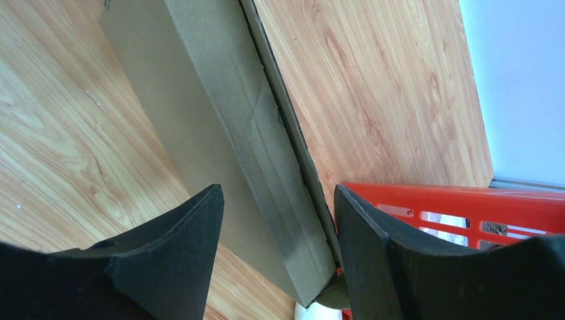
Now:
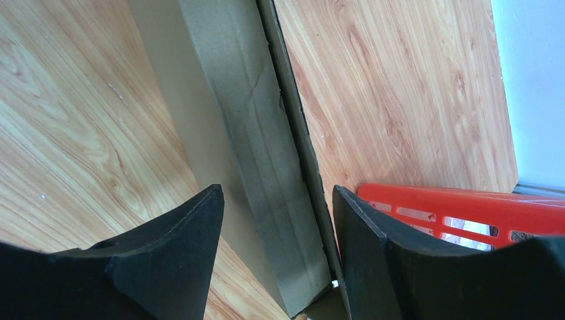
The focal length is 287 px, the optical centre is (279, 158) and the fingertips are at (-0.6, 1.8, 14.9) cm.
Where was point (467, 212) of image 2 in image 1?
[446, 207]
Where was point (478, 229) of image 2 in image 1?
[455, 222]
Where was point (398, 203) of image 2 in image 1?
[378, 200]
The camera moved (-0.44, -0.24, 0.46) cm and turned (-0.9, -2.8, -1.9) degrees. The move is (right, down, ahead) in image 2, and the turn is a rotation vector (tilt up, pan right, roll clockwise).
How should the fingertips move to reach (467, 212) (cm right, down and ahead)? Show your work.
Same point in image 1: (446, 207)
Lens distortion: small
With the camera's turn undone = (446, 207) rotated by (0.9, 2.8, 1.9) degrees = (463, 210)
Disparity in x = 463 - 467 = -4 px, too small to triangulate
Depth ≈ 23.8 cm
Right of the camera ≈ 15.8 cm
Down from the camera ≈ 4.5 cm
From the fingertips = (right, down, depth) - fingertips = (15.8, 4.5, 23.8) - (-0.6, 1.8, 14.9) = (16.4, 2.7, 8.9) cm
Is that point where the fingertips would close? no
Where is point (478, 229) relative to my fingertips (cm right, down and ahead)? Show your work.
Same point in image 1: (455, 222)
Lens distortion: small
With the camera's turn undone = (455, 222) rotated by (0.9, 2.8, 1.9) degrees = (472, 225)
Disparity in x = 472 - 478 = -6 px, too small to triangulate
Depth ≈ 22.9 cm
Right of the camera ≈ 16.1 cm
Down from the camera ≈ 5.8 cm
From the fingertips = (right, down, depth) - fingertips = (16.1, 5.8, 22.9) - (-0.6, 1.8, 14.9) = (16.7, 4.0, 8.0) cm
Is that point where the fingertips would close? no
